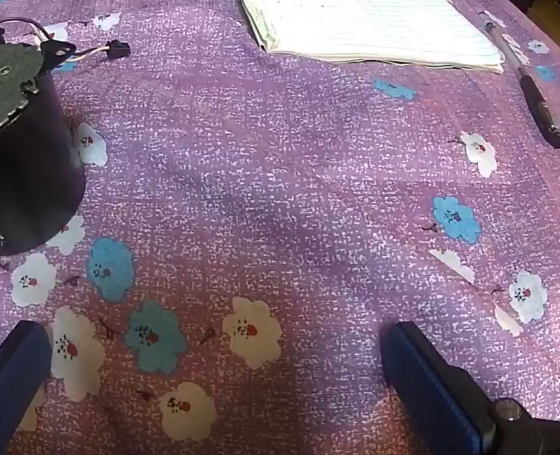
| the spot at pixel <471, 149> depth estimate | 17.3 cm |
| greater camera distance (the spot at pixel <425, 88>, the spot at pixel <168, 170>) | The spot at pixel <425, 88> |
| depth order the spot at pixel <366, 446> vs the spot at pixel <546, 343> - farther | The spot at pixel <546, 343> |
